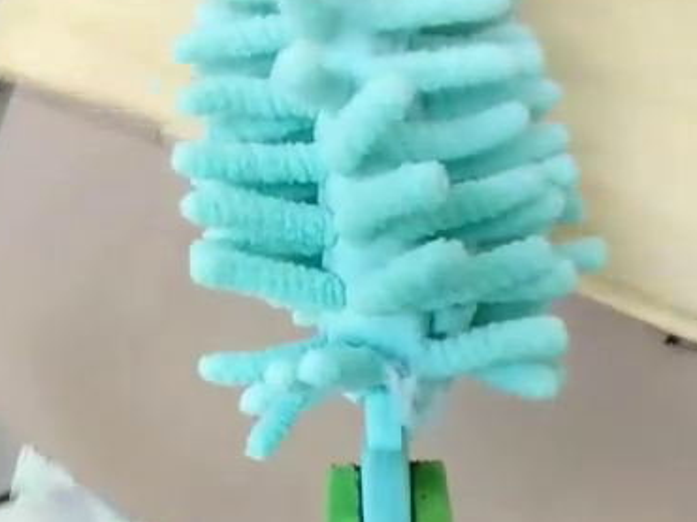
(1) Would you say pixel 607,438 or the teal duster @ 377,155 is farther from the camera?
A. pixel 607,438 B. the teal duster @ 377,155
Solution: A
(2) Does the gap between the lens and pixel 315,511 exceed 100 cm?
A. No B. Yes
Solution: A
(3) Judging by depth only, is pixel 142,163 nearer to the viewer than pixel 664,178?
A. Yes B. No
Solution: B
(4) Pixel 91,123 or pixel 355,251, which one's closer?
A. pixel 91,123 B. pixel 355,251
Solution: B
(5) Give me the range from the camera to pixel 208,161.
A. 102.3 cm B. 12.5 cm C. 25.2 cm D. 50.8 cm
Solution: B
